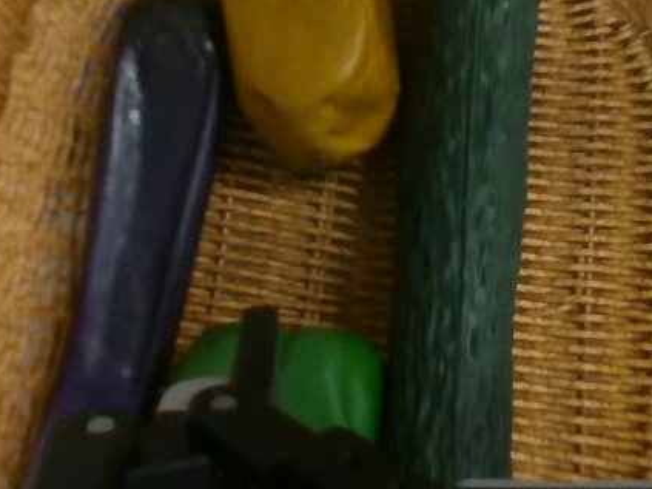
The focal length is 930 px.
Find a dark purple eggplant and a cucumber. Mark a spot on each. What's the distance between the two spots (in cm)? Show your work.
Dark purple eggplant: at (159, 133), depth: about 28.5 cm
Cucumber: at (467, 71), depth: about 27.5 cm
Gap across the image: about 9.4 cm
Depth gap = 28.5 - 27.5 = 1.0 cm
Distance = sqrt(gap across the image^2 + depth gap^2) = sqrt(9.4^2 + 1.0^2) = 9.5 cm
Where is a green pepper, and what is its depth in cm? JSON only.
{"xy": [330, 372], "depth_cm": 24.9}
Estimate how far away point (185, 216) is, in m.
0.284
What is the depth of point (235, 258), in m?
0.312
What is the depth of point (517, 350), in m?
0.299
